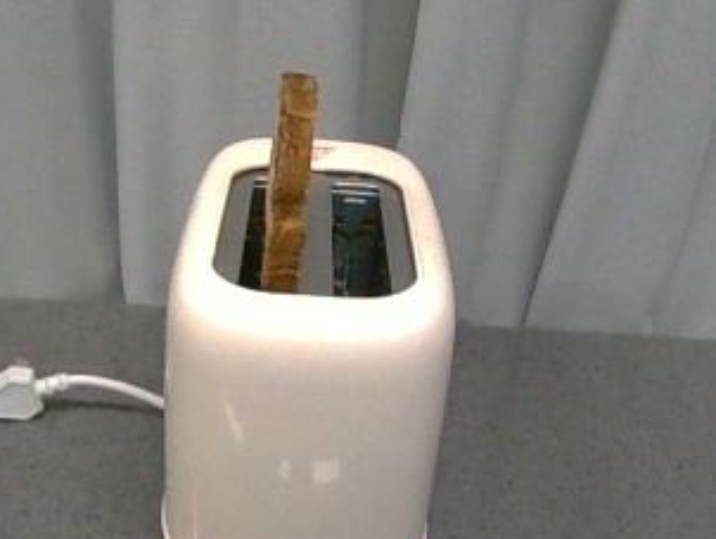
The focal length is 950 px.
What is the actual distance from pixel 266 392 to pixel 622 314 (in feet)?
1.31

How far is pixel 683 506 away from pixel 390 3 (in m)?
0.36

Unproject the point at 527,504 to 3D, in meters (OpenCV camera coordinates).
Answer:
(0.097, 0.135, 0.539)

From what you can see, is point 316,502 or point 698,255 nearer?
point 316,502

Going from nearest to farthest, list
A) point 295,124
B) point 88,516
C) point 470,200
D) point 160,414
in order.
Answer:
point 295,124, point 88,516, point 160,414, point 470,200

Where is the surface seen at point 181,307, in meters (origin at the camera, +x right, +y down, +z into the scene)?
(-0.075, 0.016, 0.399)

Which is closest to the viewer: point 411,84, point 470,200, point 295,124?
point 295,124

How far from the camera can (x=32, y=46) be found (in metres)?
0.63

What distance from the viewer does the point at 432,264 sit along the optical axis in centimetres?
43.7

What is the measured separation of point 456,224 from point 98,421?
0.28 m

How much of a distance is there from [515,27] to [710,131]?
0.15 meters

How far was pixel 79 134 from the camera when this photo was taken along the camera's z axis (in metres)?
0.66

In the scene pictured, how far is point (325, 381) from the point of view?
39.2 cm

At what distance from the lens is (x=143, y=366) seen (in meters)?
0.63

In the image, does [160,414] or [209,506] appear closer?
[209,506]

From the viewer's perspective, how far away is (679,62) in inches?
24.87

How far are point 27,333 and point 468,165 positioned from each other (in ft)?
1.08

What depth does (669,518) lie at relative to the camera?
0.54 m

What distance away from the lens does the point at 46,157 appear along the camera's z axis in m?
0.67

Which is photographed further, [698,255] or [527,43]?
[698,255]

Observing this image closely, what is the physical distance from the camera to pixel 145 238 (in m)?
0.69

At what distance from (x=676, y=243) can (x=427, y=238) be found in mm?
299

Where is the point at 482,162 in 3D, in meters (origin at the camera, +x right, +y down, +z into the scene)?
(0.083, -0.070, 0.663)
